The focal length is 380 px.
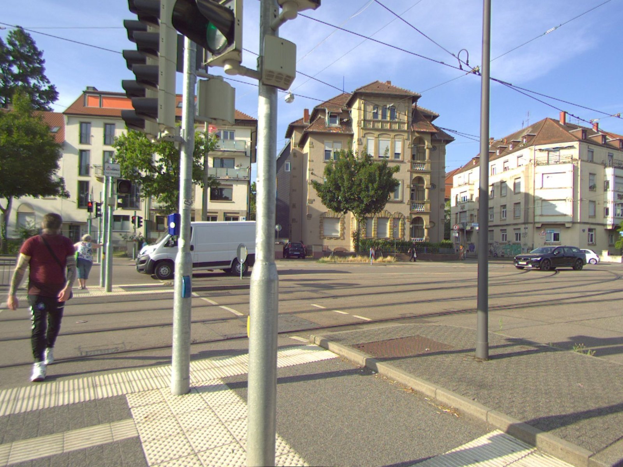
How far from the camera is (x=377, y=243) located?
3509 cm

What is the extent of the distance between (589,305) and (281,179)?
57355mm

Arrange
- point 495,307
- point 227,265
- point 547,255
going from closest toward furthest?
point 495,307, point 227,265, point 547,255

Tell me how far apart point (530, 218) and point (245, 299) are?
171 feet

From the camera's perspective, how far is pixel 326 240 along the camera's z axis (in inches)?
1567

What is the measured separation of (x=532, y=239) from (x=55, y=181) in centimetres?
5376

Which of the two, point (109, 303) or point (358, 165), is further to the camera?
point (358, 165)

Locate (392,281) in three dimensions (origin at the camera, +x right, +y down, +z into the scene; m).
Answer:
(2.90, 1.69, 13.94)

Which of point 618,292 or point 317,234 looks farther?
point 317,234

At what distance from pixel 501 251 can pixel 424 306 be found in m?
54.3

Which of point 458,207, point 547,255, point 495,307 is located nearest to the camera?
point 495,307

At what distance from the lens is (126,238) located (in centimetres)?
3092

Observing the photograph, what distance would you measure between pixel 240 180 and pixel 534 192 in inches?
1498

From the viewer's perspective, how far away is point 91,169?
1424 inches

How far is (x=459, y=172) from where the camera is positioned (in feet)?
231

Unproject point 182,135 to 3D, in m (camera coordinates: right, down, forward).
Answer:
(-1.17, -0.85, 3.41)

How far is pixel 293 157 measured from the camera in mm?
44475

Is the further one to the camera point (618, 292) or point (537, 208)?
point (537, 208)

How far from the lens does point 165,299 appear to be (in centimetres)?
884

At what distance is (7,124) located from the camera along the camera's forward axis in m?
25.4

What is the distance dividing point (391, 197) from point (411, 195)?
3.96 metres

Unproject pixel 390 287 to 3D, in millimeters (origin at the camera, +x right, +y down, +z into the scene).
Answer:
(2442, 1611, 12051)

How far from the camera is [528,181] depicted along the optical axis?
51.6 meters
